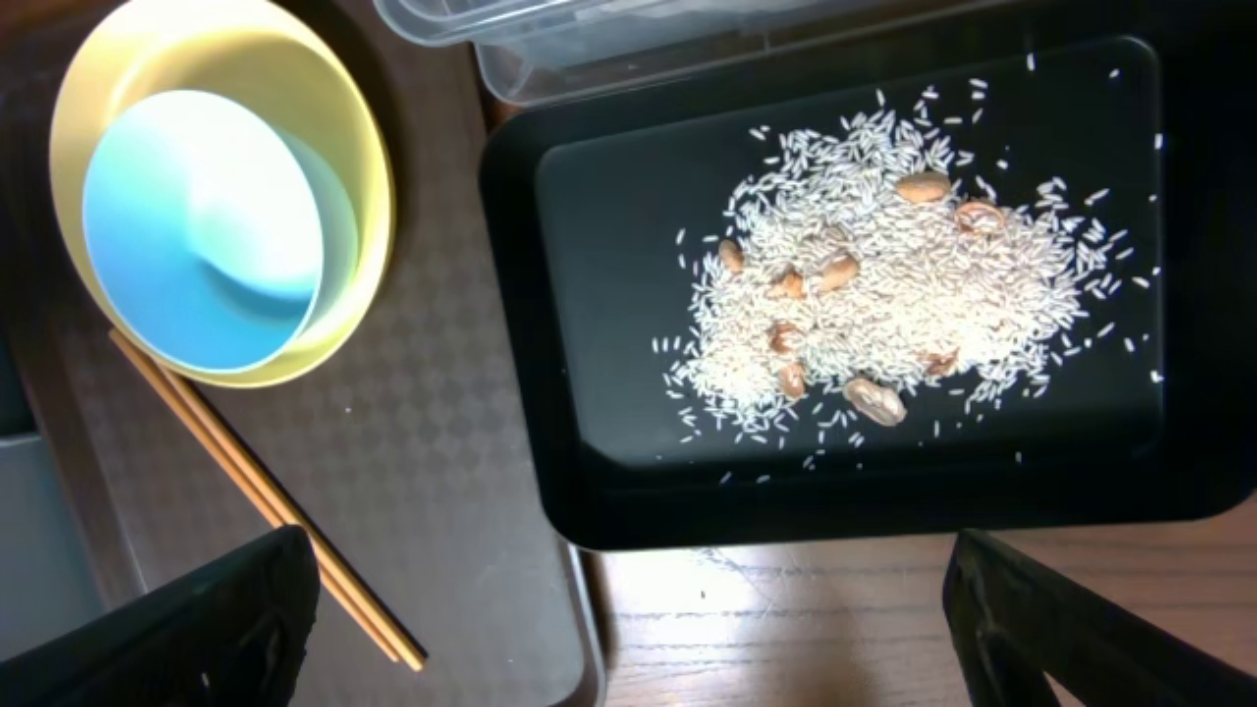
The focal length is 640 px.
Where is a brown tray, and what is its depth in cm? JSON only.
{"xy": [385, 438], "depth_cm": 33.0}
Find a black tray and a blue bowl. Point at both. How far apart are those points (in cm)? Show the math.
Black tray: pixel (617, 167), depth ≈ 28.1 cm
Blue bowl: pixel (203, 228), depth ≈ 31.9 cm
Offset in the image plane ≈ 21.0 cm
Depth offset = 31.9 - 28.1 = 3.8 cm
Total distance = √(offset in the image plane² + depth offset²) = √(21.0² + 3.8²) = 21.3 cm
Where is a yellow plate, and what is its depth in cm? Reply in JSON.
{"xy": [228, 48], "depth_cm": 29.9}
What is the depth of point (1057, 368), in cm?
26.3
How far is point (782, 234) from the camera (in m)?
0.270
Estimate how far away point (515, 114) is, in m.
0.260
